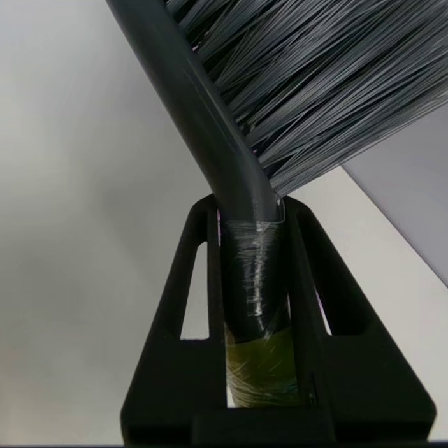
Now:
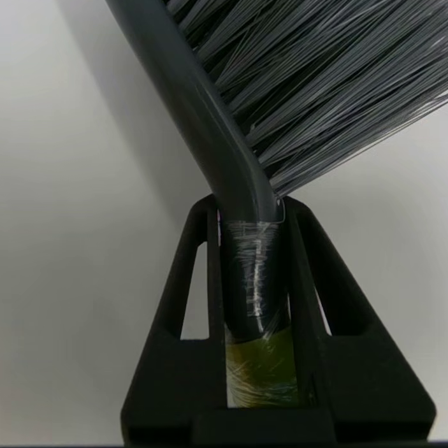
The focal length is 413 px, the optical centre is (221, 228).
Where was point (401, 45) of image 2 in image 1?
moved
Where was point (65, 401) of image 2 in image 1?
[63, 387]
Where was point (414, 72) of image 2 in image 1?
moved
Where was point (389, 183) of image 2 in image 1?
hidden
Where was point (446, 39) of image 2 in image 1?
moved
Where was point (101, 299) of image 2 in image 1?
[75, 318]
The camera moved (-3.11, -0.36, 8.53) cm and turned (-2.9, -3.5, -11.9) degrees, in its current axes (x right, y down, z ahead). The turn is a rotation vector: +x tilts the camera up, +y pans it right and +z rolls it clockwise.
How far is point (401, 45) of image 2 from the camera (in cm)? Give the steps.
Match in image 1: it moved, so can't triangulate
Depth by eye ≈ 11.0 cm
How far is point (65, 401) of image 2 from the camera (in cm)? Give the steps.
Match in image 1: (63, 387)
Lens distortion: small
Corrected for the turn = (63, 387) rotated by (2.9, 3.5, 11.9) degrees = (67, 328)
Disparity in y = 328 - 401 = -73 px
Pixels from centre = 328 - 228 = 100 px
Depth = (focal length * move down - pixels from centre * move ahead) / disparity = (413 * (-0.36) - 100 * 8.53) / (-73) = (-148.68 - 853) / (-73) = -1001.68 / (-73) = 13.7 cm
